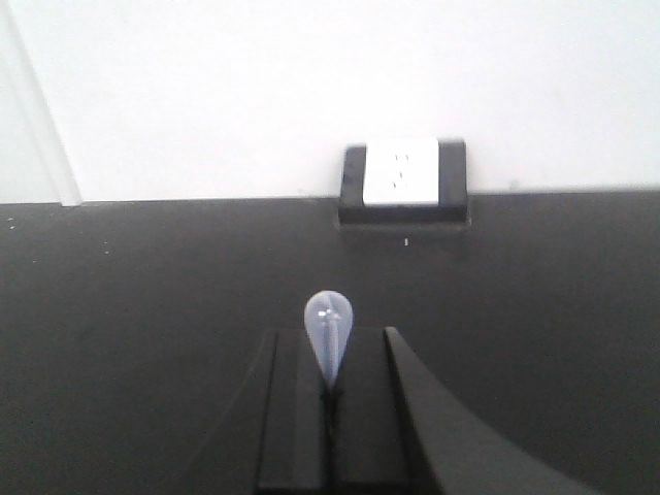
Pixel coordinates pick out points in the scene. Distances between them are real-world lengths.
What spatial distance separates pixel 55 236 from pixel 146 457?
17.30 inches

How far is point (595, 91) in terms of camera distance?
56.2 centimetres

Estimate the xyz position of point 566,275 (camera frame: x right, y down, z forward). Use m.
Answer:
(0.212, 0.039, 0.459)

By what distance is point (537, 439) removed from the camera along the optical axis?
309mm

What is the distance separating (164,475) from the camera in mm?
322

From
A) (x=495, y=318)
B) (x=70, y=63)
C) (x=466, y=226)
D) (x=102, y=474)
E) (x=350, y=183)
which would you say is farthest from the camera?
(x=70, y=63)

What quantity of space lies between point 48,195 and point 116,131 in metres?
0.173

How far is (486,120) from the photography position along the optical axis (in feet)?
1.970

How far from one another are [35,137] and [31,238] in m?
0.158

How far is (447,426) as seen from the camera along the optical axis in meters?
0.079

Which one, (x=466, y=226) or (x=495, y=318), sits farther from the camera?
(x=466, y=226)

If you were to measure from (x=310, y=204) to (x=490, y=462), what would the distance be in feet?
1.998

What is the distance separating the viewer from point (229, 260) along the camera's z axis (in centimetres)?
56.3

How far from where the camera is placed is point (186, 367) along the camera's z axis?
0.413 m

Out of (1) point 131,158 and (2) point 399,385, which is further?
(1) point 131,158

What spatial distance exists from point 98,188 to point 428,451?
0.779 meters

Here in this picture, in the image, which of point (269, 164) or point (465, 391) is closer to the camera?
point (465, 391)

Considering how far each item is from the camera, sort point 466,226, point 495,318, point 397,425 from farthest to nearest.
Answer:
point 466,226, point 495,318, point 397,425

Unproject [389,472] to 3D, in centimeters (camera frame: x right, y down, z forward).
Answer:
(0.9, 3.7, 7.8)

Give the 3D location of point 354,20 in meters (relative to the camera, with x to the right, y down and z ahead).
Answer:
(0.029, -0.240, 0.579)

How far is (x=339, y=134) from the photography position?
25.41 inches

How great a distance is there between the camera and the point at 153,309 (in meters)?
0.494

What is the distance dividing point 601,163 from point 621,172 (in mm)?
25
